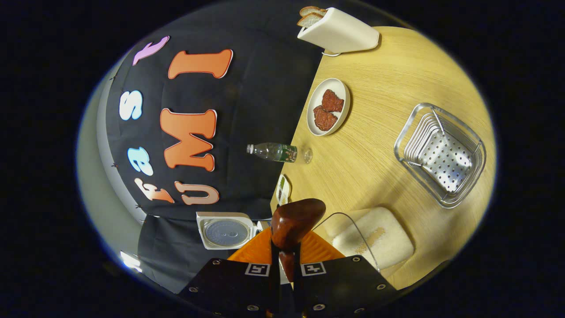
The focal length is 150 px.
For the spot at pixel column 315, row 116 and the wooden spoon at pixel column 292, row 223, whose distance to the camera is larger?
The spot at pixel column 315, row 116.
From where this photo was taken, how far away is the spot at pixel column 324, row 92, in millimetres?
396 millimetres.
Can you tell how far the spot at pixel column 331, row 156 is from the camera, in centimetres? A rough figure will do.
38 centimetres.
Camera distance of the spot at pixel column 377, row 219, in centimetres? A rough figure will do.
19 centimetres.
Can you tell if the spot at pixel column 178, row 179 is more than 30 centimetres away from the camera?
Yes.
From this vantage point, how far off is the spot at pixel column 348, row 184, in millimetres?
304 millimetres.
